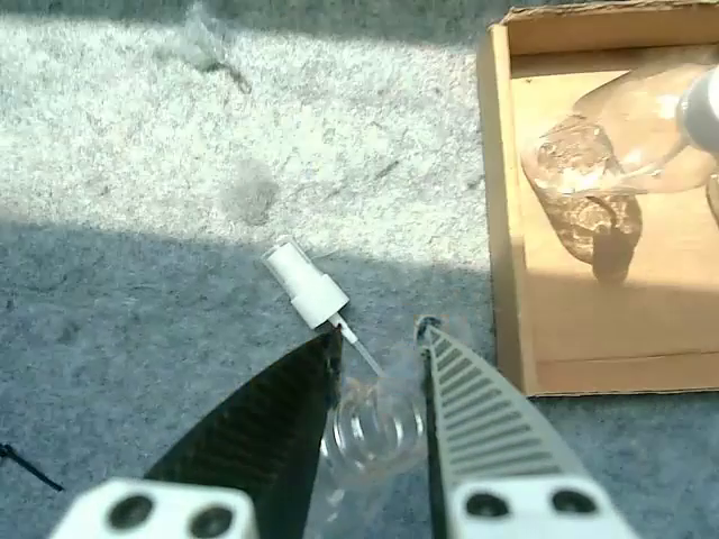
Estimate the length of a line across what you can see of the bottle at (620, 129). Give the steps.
Actual span ≈ 5.3 cm
Endpoints: (617, 78), (625, 195)
Span in pixels = √((625 - 617)² + (195 - 78)²) = 117 px
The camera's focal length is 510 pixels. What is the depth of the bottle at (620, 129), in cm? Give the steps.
Depth = focal length · actual span / span in pixels = 510 · 5.3 / 117 = 23.1 cm
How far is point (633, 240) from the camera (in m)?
0.240
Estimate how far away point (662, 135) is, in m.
0.234
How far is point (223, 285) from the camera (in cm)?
24.5
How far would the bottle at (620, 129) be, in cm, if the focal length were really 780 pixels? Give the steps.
Depth = focal length · actual span / span in pixels = 780 · 5.3 / 117 = 35.3 cm
